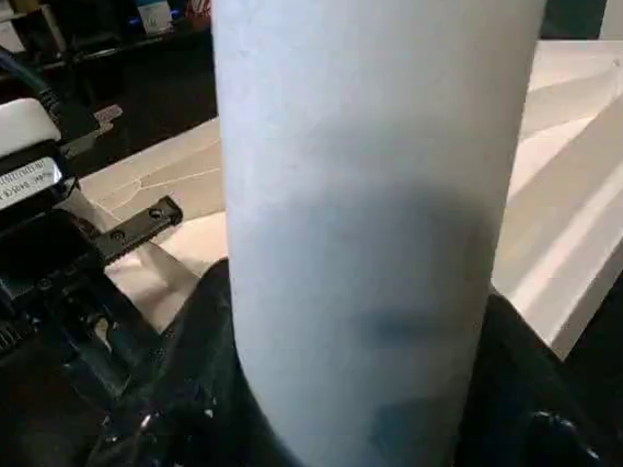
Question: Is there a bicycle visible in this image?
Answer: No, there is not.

Question: Of the point located at (378, 233) and the spot at pixel (500, 320), which sits deeper in the scene?
Answer: the spot at pixel (500, 320)

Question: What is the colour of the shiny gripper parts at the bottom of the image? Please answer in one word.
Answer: Black

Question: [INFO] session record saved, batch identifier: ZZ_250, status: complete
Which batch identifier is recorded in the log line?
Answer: ZZ_250

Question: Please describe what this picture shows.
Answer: A large, pale, translucent cylindrical object stands close to the camera between dark, shiny gripper parts, with off-white angular surfaces and dark equipment behind it.

